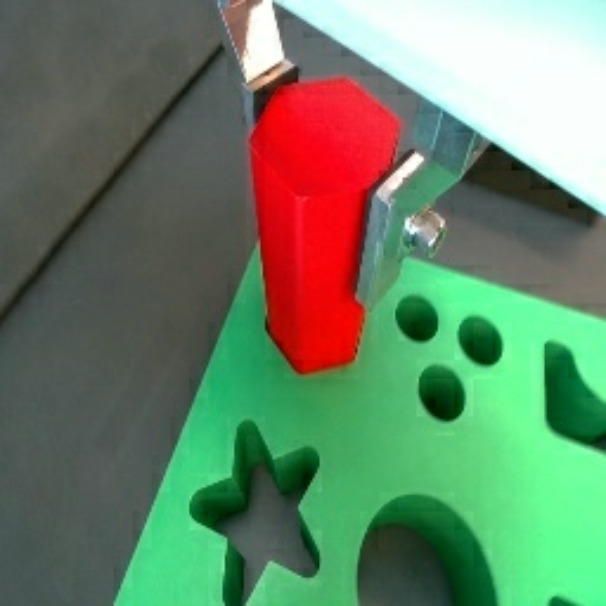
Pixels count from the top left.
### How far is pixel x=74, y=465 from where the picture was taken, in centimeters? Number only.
20.9

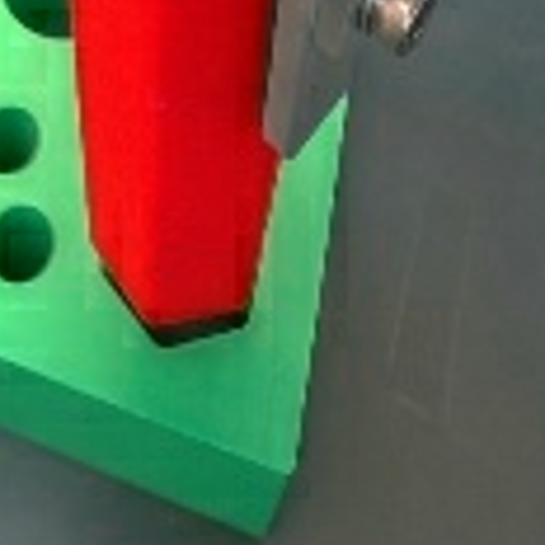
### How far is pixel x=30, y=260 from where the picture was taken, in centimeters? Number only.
24.3

